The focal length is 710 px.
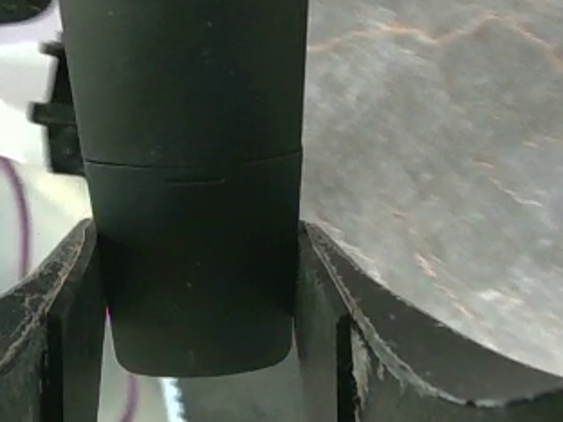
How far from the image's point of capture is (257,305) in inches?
5.52

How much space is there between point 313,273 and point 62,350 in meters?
0.04

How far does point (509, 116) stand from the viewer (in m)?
0.39

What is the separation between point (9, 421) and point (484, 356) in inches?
2.04

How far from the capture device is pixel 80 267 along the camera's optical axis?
11.4cm

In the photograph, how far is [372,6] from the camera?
0.48 m

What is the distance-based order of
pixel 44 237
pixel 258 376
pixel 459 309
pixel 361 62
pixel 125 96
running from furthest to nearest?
1. pixel 44 237
2. pixel 361 62
3. pixel 258 376
4. pixel 459 309
5. pixel 125 96

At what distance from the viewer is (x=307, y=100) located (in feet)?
1.60

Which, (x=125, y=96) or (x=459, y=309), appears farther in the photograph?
(x=459, y=309)

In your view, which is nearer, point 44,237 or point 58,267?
point 58,267

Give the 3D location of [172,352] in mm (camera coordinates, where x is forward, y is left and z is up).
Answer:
(143, 22, -28)

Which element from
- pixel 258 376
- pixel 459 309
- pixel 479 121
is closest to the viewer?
pixel 459 309

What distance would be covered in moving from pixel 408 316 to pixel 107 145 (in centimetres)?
5.5

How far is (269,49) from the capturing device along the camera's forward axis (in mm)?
108

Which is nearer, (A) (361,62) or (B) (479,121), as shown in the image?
(B) (479,121)

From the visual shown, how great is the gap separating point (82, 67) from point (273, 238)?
0.155 feet

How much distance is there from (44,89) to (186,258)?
0.983 ft

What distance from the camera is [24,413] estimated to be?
0.07 m

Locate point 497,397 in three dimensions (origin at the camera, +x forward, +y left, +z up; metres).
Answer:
(0.065, -0.019, -0.016)

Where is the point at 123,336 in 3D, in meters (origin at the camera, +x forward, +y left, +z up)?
(0.143, 0.032, -0.025)

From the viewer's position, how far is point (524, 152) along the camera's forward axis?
375 mm

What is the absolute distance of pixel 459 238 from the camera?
1.250 ft

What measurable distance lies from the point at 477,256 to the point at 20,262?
43.8 centimetres
